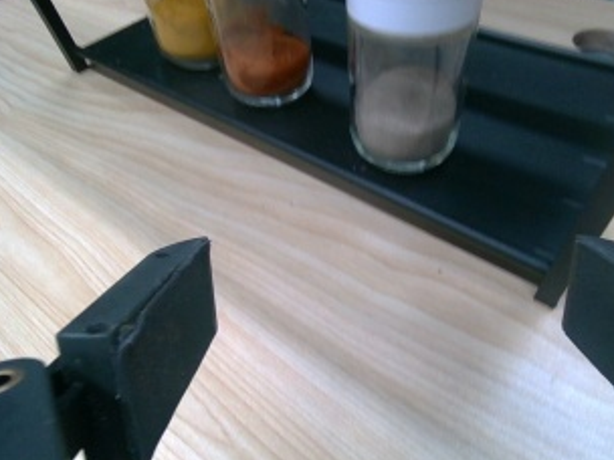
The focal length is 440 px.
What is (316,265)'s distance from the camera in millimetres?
225

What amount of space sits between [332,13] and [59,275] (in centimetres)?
29.5

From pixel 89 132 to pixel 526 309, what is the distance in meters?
0.30

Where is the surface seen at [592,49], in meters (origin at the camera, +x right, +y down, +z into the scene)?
(0.231, -0.147, 0.332)

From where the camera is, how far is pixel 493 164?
240 millimetres

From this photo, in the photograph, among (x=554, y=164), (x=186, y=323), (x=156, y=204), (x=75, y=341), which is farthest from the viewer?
(x=156, y=204)

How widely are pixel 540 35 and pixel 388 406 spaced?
0.34m

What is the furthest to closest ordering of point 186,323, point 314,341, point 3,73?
point 3,73 > point 314,341 > point 186,323

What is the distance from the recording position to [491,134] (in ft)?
0.84

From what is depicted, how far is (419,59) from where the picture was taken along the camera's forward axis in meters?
0.18

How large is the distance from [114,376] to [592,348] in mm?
87

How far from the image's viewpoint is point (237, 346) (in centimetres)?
20.1

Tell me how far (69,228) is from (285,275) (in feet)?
0.43

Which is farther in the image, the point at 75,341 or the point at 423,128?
the point at 423,128

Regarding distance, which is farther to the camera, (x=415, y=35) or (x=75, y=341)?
(x=415, y=35)

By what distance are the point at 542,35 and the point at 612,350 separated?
36.2 cm

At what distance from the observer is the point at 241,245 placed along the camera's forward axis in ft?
0.78

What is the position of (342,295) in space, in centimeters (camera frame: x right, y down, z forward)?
(1.7, 3.2, 21.1)

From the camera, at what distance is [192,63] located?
0.32m

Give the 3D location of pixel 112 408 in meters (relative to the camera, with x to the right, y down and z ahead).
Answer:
(-0.027, 0.025, 0.065)

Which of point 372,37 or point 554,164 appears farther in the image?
point 554,164

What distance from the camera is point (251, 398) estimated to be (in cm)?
18.6

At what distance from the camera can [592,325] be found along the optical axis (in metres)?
0.08
